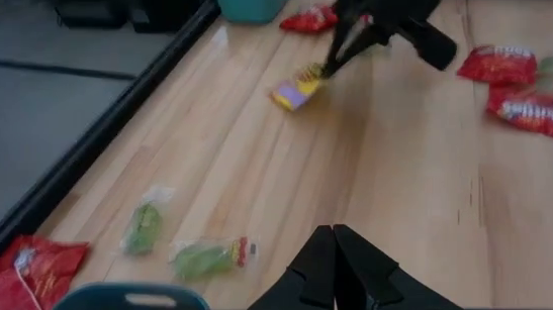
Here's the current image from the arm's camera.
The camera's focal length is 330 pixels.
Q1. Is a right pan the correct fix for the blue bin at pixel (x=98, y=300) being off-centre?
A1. no

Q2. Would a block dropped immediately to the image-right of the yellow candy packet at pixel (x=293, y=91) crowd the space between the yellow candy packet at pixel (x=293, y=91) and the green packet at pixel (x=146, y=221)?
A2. no

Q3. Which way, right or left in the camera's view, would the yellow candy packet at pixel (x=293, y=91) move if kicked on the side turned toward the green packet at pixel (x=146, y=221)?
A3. right

